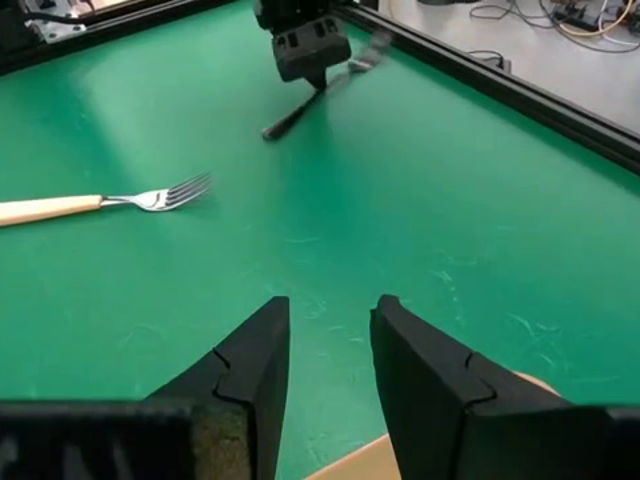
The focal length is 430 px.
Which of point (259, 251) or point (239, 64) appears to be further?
point (239, 64)

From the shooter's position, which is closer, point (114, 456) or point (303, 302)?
point (114, 456)

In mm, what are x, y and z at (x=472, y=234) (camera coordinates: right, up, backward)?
(109, 4, -320)

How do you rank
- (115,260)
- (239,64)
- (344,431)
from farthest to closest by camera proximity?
(239,64)
(115,260)
(344,431)

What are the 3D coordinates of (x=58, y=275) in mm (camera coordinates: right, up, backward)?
(-189, -25, -296)

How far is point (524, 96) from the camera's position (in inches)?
16.16

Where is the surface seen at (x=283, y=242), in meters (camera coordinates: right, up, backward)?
(-0.028, -0.002, -0.318)

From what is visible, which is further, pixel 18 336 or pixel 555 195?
pixel 555 195

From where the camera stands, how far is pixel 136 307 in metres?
0.277

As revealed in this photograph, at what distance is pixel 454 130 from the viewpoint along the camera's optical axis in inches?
15.95

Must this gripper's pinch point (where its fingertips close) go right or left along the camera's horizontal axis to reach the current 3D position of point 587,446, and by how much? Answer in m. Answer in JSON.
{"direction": "right", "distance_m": 0.021}

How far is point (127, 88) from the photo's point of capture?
0.471 m

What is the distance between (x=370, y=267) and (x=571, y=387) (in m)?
0.133

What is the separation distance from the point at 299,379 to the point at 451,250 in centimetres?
14.1

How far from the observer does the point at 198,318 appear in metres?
0.273

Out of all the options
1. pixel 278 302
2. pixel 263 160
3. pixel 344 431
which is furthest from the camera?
pixel 263 160

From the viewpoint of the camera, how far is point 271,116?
42.8 cm

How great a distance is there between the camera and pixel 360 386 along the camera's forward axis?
248 millimetres

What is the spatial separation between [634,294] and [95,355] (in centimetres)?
33.6

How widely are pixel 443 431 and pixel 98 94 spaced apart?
0.517 metres

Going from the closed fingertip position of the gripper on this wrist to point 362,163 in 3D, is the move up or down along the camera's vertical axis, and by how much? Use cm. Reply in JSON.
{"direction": "up", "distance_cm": 8.6}

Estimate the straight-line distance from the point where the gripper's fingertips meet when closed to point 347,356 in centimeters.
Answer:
16.0

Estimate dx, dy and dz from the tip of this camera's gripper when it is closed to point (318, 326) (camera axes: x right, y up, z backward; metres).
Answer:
(-0.004, -0.035, -0.165)

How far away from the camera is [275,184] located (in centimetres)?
36.0

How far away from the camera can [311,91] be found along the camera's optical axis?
45.5 cm

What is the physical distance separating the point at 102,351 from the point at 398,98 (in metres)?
0.358

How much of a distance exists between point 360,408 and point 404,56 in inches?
16.25
